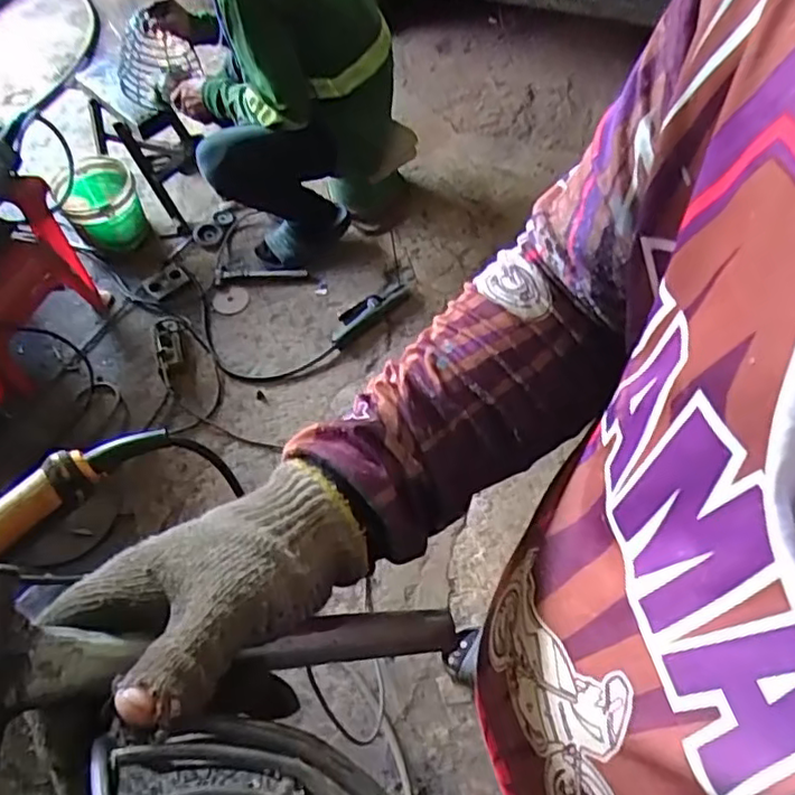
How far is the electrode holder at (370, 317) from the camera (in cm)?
161.8
